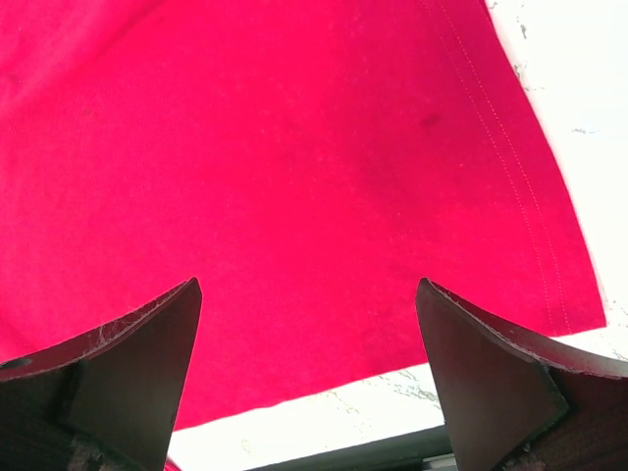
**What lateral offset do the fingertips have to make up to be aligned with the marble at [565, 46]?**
Roughly 0.120 m to the right.

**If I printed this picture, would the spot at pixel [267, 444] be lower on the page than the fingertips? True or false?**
True.

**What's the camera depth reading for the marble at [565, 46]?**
The marble at [565, 46] sits about 0.177 m away.

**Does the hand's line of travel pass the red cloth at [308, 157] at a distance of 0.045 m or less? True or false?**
true

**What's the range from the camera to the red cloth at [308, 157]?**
Around 0.235 m.

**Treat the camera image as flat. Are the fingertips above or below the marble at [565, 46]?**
The fingertips appear below the marble at [565, 46] in the camera image.

